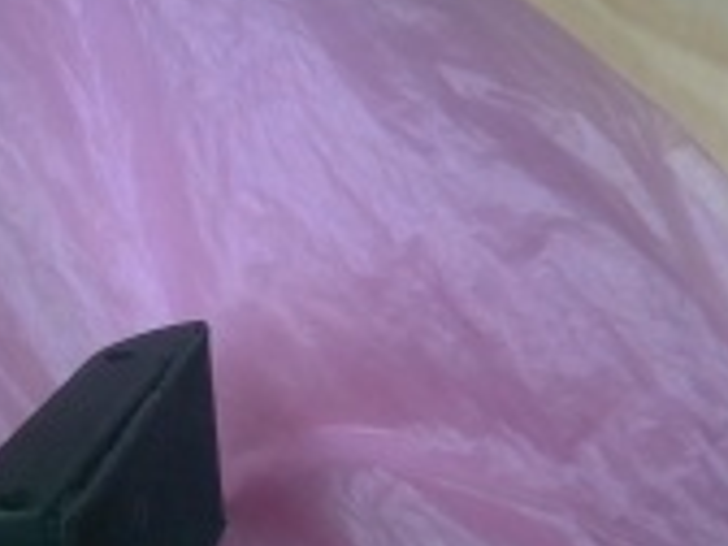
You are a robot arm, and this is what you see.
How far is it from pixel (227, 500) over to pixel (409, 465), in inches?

0.8 in

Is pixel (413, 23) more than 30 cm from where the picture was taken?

No

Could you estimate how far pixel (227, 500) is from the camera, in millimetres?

100 mm

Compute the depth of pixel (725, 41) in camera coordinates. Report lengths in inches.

5.3 in

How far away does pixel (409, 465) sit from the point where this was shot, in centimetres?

10.7 cm

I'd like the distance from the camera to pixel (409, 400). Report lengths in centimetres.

11.1 cm

